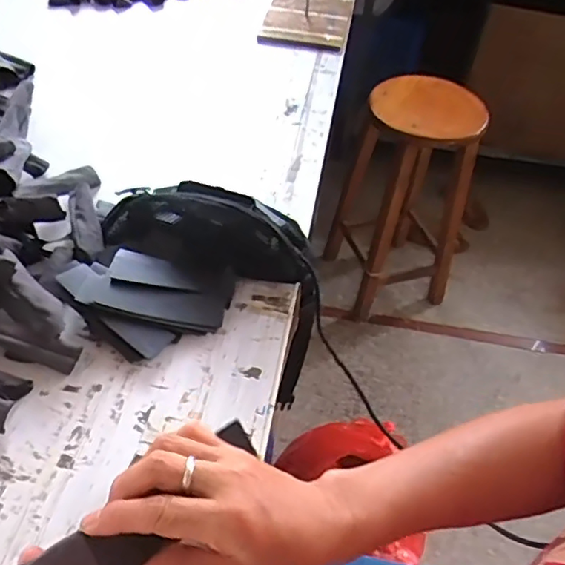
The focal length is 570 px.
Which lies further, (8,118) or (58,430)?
(8,118)

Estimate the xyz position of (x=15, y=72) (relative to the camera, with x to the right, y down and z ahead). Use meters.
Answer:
(-0.474, -0.373, 1.015)

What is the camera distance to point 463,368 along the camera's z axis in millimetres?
1647

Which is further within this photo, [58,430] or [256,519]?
[58,430]

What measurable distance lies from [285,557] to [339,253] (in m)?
1.626

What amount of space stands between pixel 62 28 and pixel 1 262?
832 mm

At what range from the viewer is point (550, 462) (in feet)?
1.347

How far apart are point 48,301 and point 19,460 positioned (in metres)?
0.175

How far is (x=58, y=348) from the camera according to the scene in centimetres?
63.3

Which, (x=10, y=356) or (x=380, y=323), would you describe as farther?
(x=380, y=323)

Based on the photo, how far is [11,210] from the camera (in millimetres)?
736

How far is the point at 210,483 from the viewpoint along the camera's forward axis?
32.1 centimetres

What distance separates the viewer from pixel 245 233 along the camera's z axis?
708 mm

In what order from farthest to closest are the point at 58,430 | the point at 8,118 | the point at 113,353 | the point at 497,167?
1. the point at 497,167
2. the point at 8,118
3. the point at 113,353
4. the point at 58,430

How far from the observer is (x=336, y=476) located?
1.237 ft

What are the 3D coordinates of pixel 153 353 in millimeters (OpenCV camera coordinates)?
(-150, 82, 662)

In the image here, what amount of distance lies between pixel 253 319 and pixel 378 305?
1.112 meters

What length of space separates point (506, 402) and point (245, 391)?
47.60 inches

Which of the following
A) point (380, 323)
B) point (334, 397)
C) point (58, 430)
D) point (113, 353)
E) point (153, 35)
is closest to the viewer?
point (58, 430)

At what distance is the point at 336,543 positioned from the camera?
34.0cm

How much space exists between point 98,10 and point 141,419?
40.35 inches

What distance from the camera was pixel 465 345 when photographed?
5.520 feet

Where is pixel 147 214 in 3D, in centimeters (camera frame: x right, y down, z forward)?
(-17.7, -8.9, 74.8)
